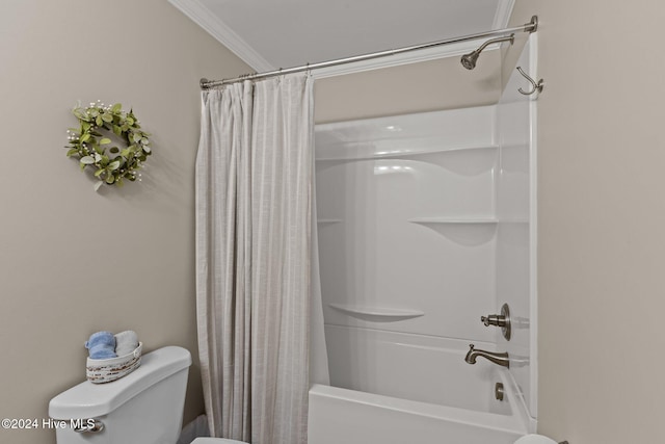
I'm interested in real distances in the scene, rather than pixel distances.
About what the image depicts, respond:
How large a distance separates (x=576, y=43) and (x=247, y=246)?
1395mm

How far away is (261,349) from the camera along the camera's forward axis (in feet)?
5.00

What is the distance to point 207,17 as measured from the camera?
1.73m

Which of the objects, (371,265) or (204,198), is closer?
(204,198)

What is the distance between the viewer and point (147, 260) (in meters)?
1.45

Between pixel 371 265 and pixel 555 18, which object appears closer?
pixel 555 18

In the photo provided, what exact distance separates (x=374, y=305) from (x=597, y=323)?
143 cm

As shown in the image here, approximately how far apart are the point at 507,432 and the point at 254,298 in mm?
1116

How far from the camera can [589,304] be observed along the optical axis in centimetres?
74

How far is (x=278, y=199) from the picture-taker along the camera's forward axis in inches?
60.7

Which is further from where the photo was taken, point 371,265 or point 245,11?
point 371,265

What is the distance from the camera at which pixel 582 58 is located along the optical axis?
787 mm

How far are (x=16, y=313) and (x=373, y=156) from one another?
177 centimetres

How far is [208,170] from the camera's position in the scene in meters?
1.67

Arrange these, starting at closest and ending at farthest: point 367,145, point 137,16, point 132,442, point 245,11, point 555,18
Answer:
point 555,18
point 132,442
point 137,16
point 245,11
point 367,145

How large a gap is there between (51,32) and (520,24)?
180 centimetres

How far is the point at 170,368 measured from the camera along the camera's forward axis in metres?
1.32

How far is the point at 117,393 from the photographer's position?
1.08 meters

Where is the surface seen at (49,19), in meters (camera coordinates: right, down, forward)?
(-0.96, -0.68, 1.10)

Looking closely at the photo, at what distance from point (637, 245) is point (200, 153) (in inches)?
65.6

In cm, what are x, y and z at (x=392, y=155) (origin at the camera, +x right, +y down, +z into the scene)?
(37, -41, 203)

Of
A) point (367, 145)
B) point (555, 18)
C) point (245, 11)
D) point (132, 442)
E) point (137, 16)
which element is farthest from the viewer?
point (367, 145)

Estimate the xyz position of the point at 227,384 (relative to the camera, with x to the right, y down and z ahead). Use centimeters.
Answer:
(-51, 79, 159)
